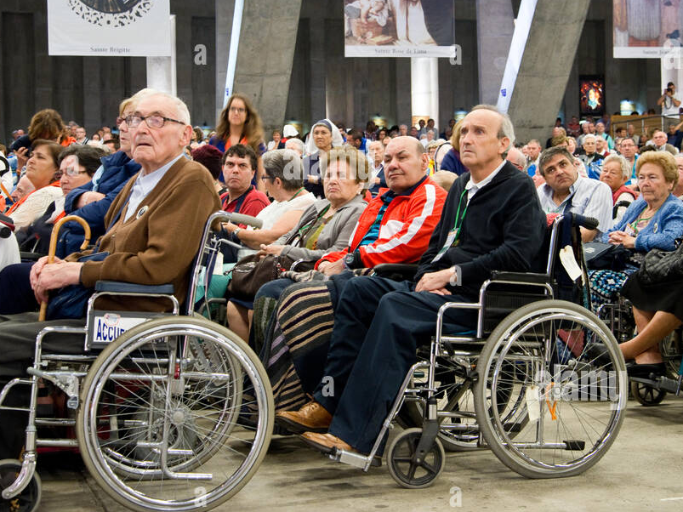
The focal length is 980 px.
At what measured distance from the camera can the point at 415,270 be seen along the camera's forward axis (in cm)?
373

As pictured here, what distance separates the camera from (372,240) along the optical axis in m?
4.04

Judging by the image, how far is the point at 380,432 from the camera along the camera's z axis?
10.5 ft

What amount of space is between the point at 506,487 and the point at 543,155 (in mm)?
2579

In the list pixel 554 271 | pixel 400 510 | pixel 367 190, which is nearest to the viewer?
pixel 400 510

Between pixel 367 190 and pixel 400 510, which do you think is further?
pixel 367 190

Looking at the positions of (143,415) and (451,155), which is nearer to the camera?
(143,415)

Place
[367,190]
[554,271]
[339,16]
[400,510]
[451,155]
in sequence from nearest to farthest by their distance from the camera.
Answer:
[400,510] → [554,271] → [367,190] → [451,155] → [339,16]

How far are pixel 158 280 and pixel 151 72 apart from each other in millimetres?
20940

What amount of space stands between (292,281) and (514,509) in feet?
4.88

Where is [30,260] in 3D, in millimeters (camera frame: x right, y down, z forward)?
(-1292, 19, 4037)

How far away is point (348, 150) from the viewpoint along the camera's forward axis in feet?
14.7

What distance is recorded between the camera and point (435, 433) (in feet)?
10.6

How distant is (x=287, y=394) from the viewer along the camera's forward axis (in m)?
3.69

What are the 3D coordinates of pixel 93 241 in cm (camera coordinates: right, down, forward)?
(-103, -6, 406)

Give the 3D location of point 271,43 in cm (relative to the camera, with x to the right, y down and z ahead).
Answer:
(-109, -330, 1502)

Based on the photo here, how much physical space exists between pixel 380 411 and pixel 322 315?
0.49 meters

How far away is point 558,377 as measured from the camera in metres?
3.43

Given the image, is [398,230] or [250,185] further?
[250,185]

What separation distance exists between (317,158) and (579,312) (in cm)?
755

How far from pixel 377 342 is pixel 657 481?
3.39 feet

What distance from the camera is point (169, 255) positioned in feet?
9.50

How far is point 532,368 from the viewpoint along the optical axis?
3.44 m
